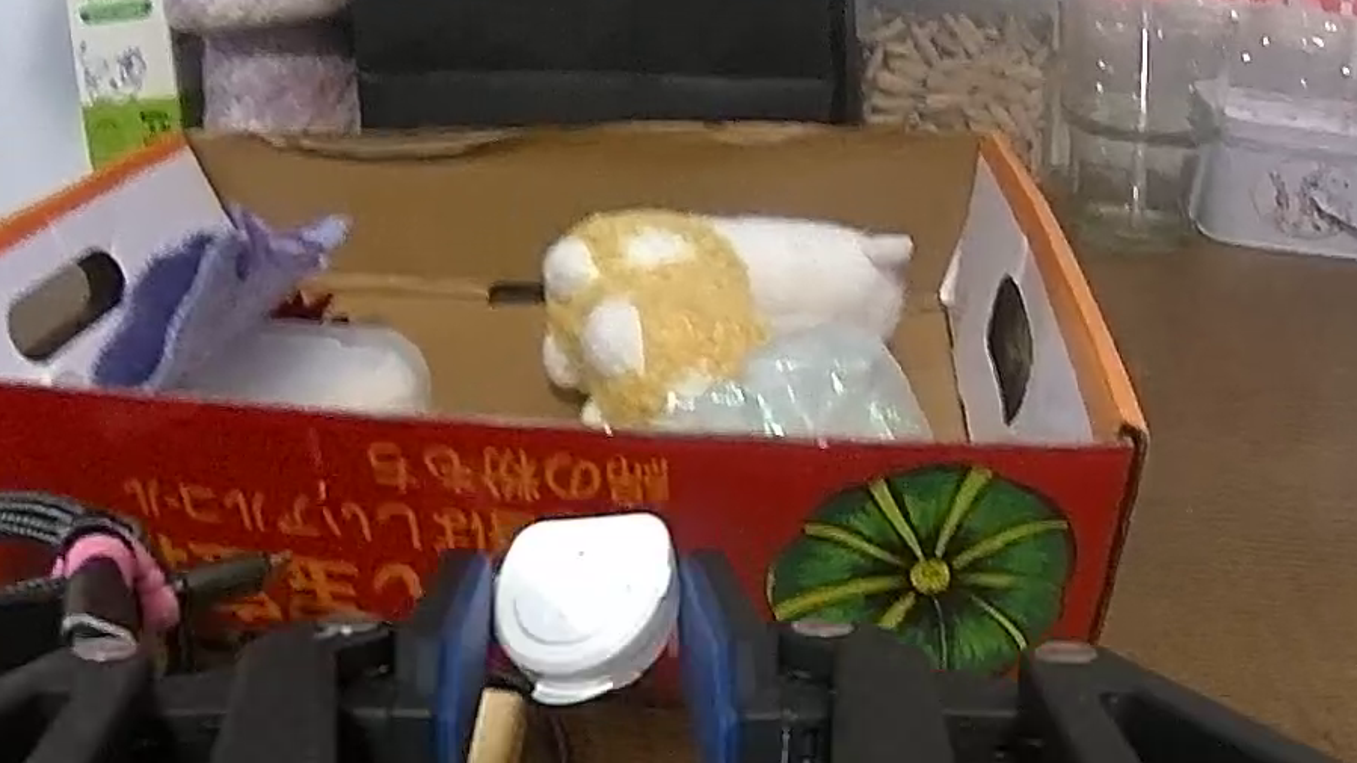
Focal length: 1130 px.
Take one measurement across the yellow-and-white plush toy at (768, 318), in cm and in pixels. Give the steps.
Real size ≈ 11.6 cm
Opposite edges: (548, 318), (898, 318)
Size in pixels = 898 - 548 = 350 px
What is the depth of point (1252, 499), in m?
0.288
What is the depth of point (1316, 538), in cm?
26.5
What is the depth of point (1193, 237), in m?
0.487
